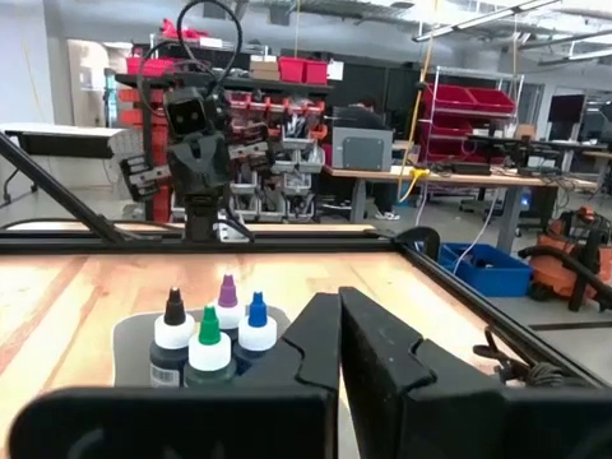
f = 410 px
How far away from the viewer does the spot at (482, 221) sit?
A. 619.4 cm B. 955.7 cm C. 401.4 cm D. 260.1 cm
C. 401.4 cm
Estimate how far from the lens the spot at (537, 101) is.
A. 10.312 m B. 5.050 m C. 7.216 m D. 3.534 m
B. 5.050 m
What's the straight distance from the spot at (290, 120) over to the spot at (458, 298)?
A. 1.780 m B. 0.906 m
A. 1.780 m
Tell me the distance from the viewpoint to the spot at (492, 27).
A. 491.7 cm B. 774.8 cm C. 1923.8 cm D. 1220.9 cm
A. 491.7 cm
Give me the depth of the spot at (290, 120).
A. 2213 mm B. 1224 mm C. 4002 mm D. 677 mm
A. 2213 mm
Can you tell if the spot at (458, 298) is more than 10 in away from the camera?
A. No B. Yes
B. Yes
